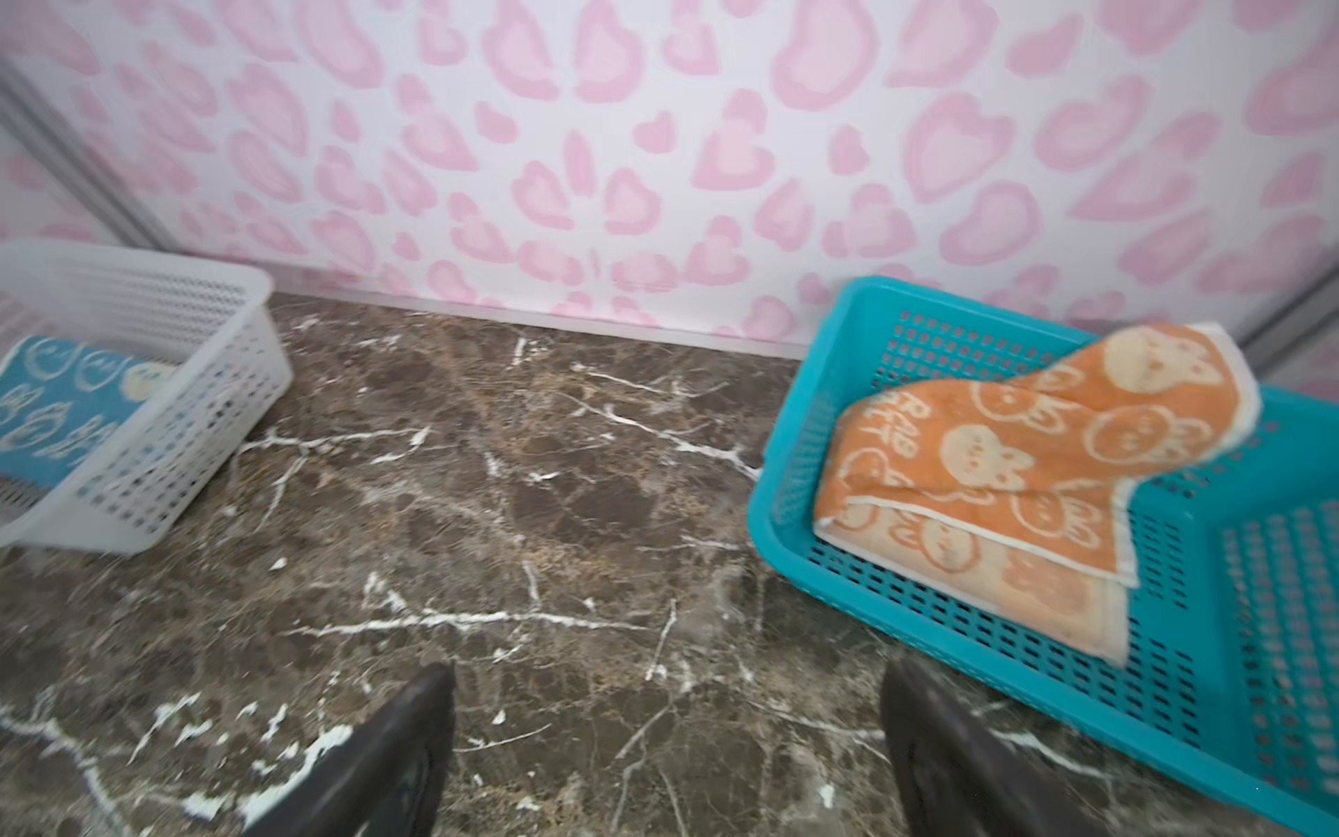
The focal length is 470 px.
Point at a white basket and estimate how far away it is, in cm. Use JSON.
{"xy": [174, 309], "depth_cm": 47.9}
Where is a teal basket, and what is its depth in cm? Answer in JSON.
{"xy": [1220, 704], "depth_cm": 30.3}
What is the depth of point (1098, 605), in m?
0.337
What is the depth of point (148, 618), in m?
0.366
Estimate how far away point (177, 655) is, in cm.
35.0
